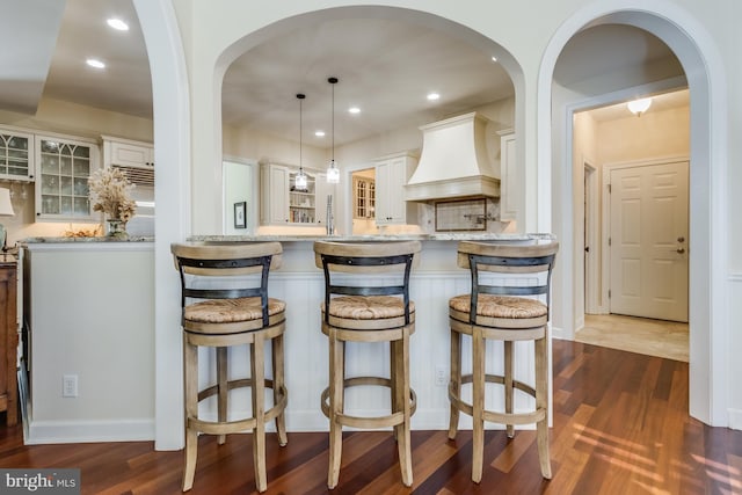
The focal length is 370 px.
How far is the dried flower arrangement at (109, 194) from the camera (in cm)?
209.2
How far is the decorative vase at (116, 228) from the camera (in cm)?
211.5
